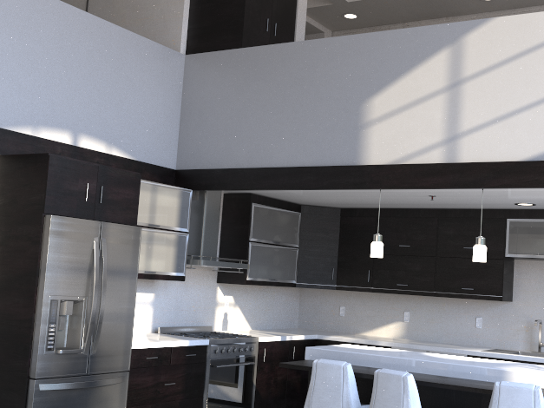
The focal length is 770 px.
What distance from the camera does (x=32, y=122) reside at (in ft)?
19.7

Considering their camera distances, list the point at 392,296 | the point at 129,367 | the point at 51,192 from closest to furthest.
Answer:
the point at 51,192 → the point at 129,367 → the point at 392,296

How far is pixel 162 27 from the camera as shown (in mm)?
7585

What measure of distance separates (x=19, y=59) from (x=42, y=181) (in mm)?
1108

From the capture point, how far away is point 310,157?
21.2 ft

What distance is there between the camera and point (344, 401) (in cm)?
477

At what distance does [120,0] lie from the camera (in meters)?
7.97

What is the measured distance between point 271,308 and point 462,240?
229cm

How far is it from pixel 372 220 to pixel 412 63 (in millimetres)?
2602

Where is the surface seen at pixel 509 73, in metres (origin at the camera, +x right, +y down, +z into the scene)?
(1.75, -0.96, 5.56)

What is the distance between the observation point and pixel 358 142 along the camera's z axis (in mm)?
6218

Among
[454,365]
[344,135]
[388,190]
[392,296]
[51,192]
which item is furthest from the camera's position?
[392,296]

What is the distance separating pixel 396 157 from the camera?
6008 mm

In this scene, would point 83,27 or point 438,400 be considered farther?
point 83,27

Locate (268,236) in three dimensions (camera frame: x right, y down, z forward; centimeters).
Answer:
(-3, 34, 794)

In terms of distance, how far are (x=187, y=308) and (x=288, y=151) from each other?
1.94 m

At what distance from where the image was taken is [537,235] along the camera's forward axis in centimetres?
725

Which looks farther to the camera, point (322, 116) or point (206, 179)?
point (206, 179)

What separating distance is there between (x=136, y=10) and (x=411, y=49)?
122 inches

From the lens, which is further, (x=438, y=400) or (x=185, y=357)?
(x=185, y=357)

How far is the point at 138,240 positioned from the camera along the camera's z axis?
5.96 m

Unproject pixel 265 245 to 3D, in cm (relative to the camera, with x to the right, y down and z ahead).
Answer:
(-6, 42, 789)

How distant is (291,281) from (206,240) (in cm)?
143
